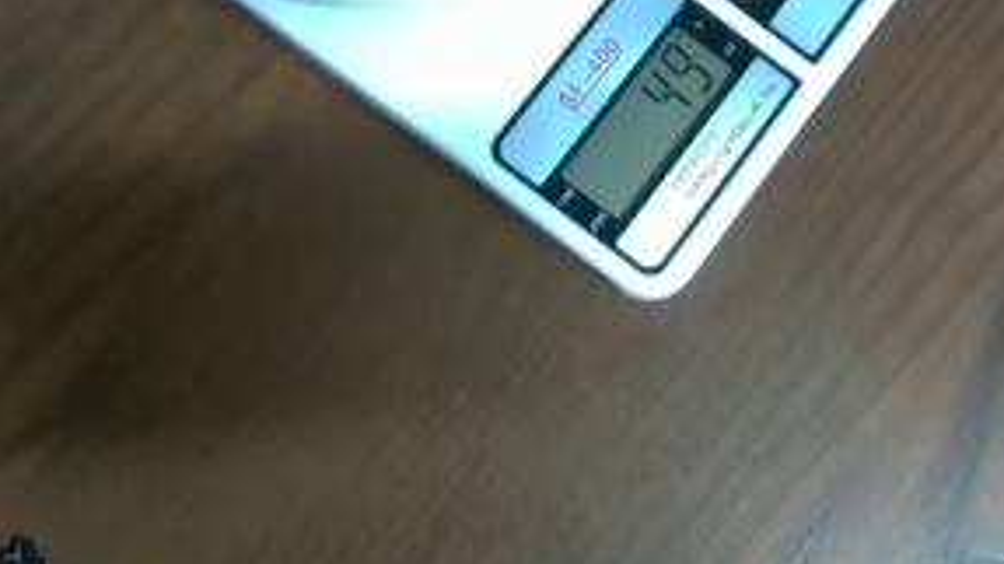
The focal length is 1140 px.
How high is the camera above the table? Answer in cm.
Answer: 30.8 centimetres
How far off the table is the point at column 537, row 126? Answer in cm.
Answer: 2.1 centimetres
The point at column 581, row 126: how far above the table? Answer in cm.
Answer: 2.0 centimetres
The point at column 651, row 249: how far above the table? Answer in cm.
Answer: 1.6 centimetres
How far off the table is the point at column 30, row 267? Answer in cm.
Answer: 0.0 centimetres
